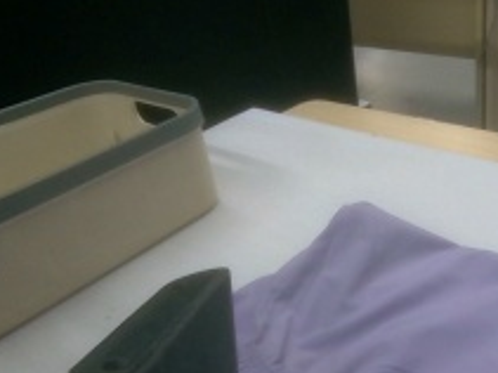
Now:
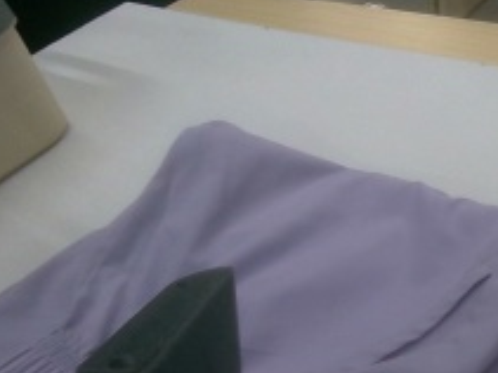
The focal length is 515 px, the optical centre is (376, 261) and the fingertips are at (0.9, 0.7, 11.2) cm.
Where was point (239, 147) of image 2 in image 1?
[382, 223]
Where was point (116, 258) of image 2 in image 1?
[285, 297]
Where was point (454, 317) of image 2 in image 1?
out of view
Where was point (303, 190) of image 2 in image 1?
[430, 258]
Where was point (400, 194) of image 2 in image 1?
out of view
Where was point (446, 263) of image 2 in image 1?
out of view
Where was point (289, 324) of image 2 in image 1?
[428, 354]
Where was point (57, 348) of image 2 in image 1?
[250, 356]
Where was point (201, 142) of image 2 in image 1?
[355, 216]
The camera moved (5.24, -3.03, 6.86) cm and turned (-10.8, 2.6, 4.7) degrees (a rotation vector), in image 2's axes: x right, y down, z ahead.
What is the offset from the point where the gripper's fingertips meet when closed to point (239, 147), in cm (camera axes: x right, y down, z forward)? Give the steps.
In image 1: (382, 223)
Lens distortion: small
With the camera's turn undone = (382, 223) rotated by (10.8, -2.6, -4.7) degrees = (351, 123)
Shift in x = 351 - 239 = 112 px
Pixels from centre = 351 - 376 = -25 px
Depth = (focal length × move right - pixels from centre × move ahead) / shift = (515 × 5.24 - (-25) × 6.86) / 112 = (2698.6 - (-171.5)) / 112 = 2870.1 / 112 = 25.6 cm
Right of the camera = (x - centre x) × depth / focal length = (239 - 376) × 25.6 / 515 = -6.8 cm
Down from the camera = (y - centre y) × depth / focal length = (147 - 261) × 25.6 / 515 = -5.7 cm
Offset = (right, down, depth) - fingertips = (-6.8, -5.7, 25.6) - (0.9, 0.7, 11.2) = (-7.7, -6.4, 14.4) cm
Is that point where the fingertips would close? no
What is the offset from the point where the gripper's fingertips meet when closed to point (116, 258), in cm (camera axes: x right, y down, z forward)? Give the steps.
In image 1: (285, 297)
Lens distortion: small
With the camera's turn undone = (285, 297) rotated by (10.8, -2.6, -4.7) degrees = (260, 208)
Shift in x = 260 - 116 = 144 px
Pixels from centre = 260 - 376 = -116 px
Depth = (focal length × move right - pixels from centre × move ahead) / shift = (515 × 5.24 - (-116) × 6.86) / 144 = (2698.6 - (-795.76)) / 144 = 3494.36 / 144 = 24.3 cm
Right of the camera = (x - centre x) × depth / focal length = (116 - 376) × 24.3 / 515 = -12.3 cm
Down from the camera = (y - centre y) × depth / focal length = (258 - 261) × 24.3 / 515 = -0.1 cm
Offset = (right, down, depth) - fingertips = (-12.3, -0.1, 24.3) - (0.9, 0.7, 11.2) = (-13.2, -0.8, 13.1) cm
Is that point where the fingertips would close? no
